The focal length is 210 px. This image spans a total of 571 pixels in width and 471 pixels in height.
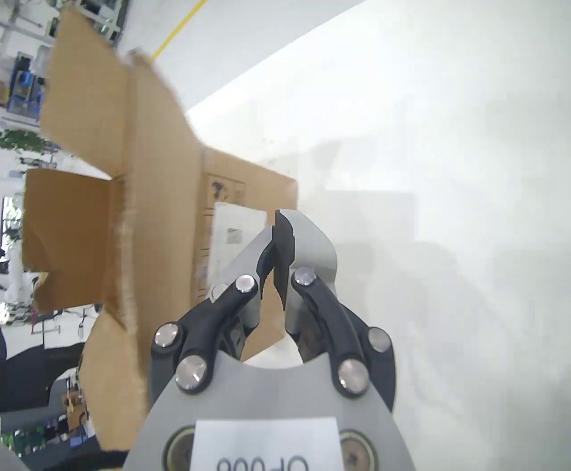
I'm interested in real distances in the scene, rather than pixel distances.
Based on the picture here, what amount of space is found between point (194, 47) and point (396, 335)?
2382 millimetres

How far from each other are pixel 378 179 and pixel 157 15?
3580 mm

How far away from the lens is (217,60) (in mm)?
1513

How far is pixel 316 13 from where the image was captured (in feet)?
3.330

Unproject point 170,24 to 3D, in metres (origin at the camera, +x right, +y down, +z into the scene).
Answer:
(-1.109, -2.135, 2.083)

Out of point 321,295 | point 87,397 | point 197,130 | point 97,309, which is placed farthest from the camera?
point 97,309

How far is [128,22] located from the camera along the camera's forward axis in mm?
3050

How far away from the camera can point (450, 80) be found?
198mm

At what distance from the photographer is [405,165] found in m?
0.225

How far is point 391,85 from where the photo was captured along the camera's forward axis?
0.235 metres

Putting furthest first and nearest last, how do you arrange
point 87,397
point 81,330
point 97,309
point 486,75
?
point 81,330, point 97,309, point 87,397, point 486,75

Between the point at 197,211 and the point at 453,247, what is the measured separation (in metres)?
0.242

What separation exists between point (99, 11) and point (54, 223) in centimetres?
504.5

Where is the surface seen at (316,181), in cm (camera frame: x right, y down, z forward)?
(5.4, -6.3, 29.4)

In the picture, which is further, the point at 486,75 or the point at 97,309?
the point at 97,309

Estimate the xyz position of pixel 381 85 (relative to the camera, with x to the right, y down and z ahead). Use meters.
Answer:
(0.123, -0.167, 0.241)

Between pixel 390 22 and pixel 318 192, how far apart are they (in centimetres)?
22.0

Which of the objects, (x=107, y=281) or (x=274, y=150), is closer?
(x=274, y=150)

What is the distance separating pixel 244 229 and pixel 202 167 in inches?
3.09

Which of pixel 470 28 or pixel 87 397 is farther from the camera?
pixel 87 397

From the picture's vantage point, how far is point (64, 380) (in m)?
3.881

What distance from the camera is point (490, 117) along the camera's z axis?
179mm

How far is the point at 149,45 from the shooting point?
2.408 meters
